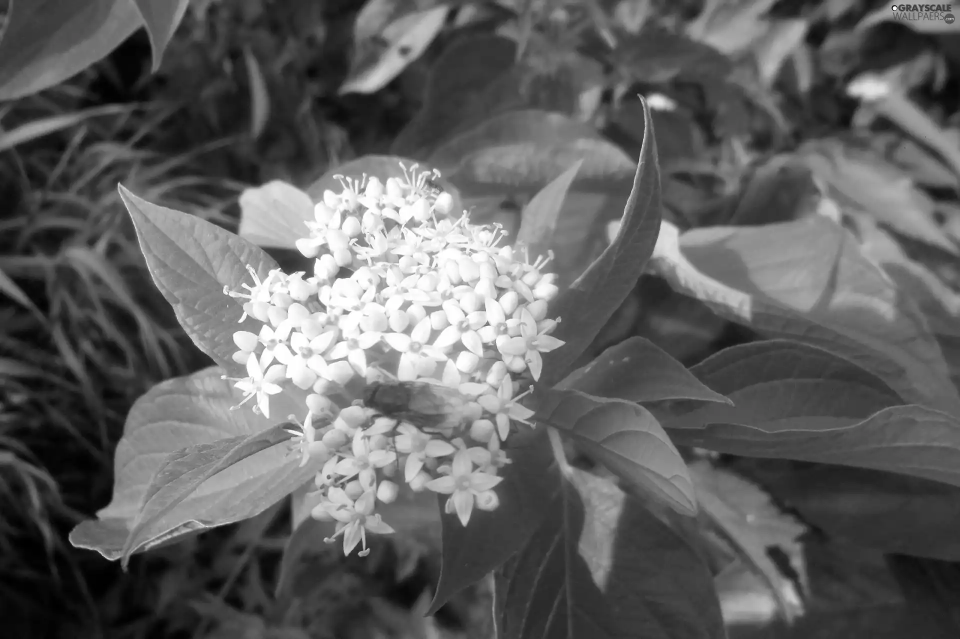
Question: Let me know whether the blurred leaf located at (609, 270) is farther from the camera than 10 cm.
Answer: Yep.

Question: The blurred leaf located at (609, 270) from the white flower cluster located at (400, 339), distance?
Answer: 3.2 cm.

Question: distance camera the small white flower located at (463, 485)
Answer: 14.3 cm.

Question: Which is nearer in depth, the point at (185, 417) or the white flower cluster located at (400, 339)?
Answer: The white flower cluster located at (400, 339).

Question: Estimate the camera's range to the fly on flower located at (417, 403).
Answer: 14.0 cm.

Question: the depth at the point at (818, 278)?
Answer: 19.2 cm.

